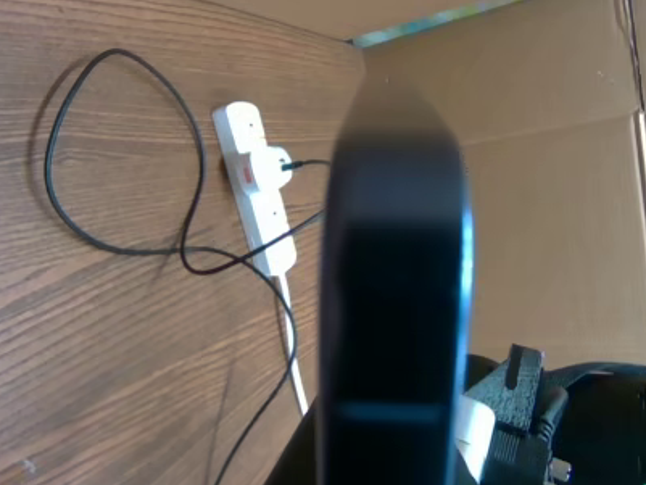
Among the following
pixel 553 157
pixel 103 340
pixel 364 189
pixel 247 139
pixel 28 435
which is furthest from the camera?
pixel 553 157

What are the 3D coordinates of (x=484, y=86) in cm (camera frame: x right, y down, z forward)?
(28.0, -27.1, 88.7)

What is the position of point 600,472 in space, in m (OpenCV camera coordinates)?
(0.117, 0.098, 0.214)

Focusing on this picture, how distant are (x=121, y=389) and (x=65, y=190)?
176 mm

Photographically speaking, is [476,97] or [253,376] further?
[476,97]

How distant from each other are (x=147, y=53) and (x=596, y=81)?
67.3 centimetres

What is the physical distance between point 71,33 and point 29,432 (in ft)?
1.079

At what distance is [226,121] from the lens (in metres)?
0.600

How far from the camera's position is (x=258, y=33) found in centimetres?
70.1

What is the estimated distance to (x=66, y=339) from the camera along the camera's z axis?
1.415 ft

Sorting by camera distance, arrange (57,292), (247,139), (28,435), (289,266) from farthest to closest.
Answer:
(289,266) > (247,139) > (57,292) > (28,435)

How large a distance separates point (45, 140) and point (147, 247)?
12.7cm

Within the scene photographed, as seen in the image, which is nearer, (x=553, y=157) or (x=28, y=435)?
(x=28, y=435)

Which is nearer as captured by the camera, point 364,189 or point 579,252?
point 364,189

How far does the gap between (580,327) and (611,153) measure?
0.305m

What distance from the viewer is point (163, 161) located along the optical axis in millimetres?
539

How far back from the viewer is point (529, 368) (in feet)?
0.853

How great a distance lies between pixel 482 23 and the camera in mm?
868

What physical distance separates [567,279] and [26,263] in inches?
31.83

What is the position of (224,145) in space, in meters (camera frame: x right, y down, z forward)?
(-0.112, -0.111, 0.610)

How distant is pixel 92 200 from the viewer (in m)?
0.465

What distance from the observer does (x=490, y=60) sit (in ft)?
2.866

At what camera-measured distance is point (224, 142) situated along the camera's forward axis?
23.96 inches
